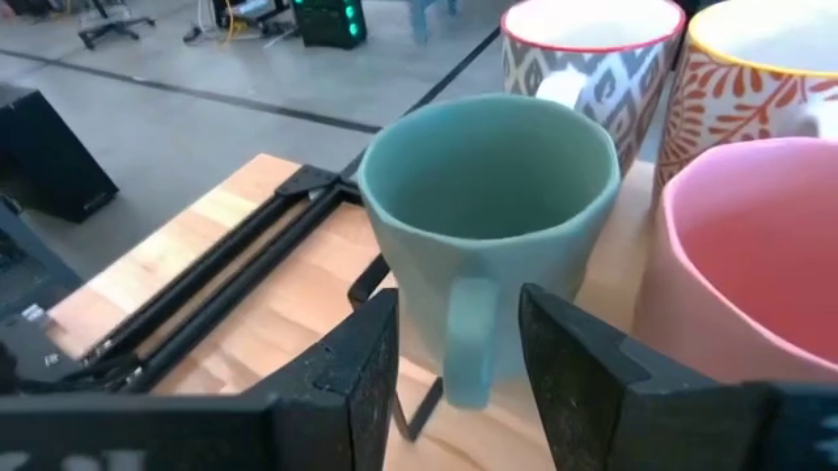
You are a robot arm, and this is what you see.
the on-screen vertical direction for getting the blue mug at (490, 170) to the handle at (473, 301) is down
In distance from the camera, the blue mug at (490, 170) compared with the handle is farther.
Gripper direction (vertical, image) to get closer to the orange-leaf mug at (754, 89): up.
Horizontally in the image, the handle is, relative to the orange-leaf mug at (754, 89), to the left.
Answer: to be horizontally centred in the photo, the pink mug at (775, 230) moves left.
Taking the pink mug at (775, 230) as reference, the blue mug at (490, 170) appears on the left side in the photo.
